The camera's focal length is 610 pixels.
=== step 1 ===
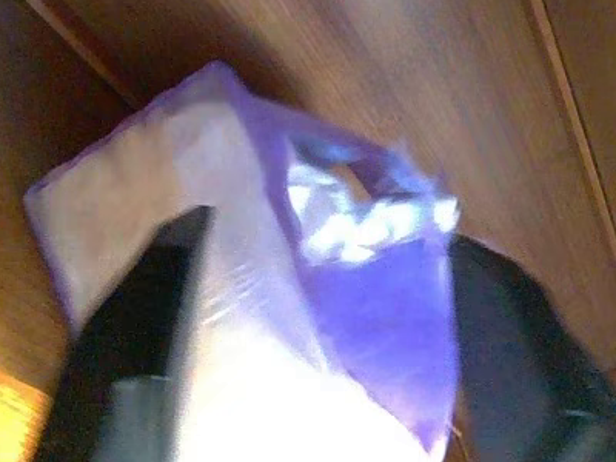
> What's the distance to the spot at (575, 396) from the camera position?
Around 8.5 cm
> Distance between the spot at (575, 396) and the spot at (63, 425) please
Around 6.7 cm
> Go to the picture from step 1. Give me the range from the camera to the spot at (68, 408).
Around 7.6 cm
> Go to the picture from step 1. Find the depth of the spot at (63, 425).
Around 7.4 cm
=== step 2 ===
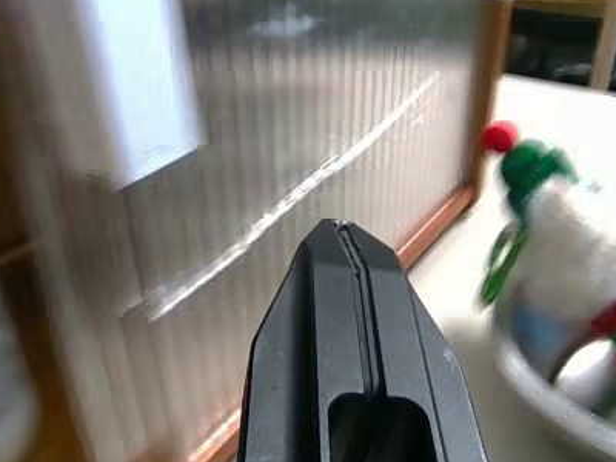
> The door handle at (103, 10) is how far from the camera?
Around 10.1 cm
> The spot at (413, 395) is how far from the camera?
Around 7.1 cm
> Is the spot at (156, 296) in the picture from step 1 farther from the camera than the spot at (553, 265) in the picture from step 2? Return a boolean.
False
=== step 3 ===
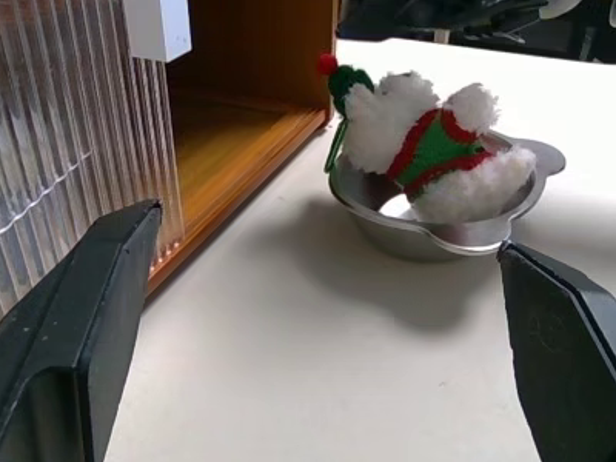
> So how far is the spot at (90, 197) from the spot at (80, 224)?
Around 1.2 cm
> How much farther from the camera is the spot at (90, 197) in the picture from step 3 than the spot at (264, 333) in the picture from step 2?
17.7 cm
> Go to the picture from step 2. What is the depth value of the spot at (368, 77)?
Around 22.2 cm
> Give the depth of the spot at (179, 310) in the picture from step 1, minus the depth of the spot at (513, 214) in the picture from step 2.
-13.3 cm
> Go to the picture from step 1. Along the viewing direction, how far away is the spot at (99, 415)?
Around 7.5 cm
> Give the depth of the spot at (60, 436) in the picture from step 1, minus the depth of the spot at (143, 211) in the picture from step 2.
-8.1 cm
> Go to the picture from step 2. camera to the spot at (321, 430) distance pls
Around 6.5 cm
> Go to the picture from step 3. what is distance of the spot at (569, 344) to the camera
Around 8.6 cm
